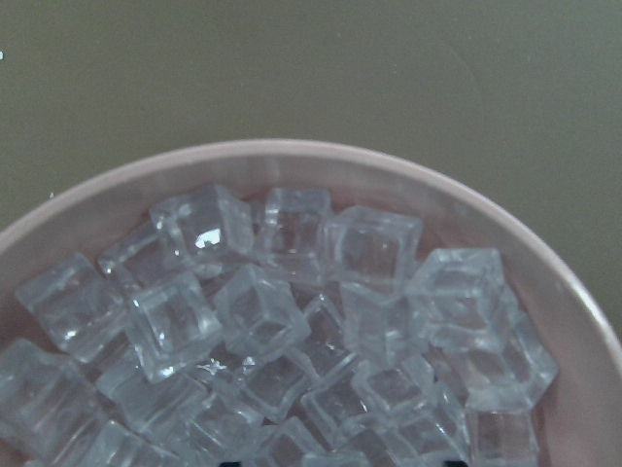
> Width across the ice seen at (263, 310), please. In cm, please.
2.4
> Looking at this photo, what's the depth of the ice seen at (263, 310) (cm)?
14.3
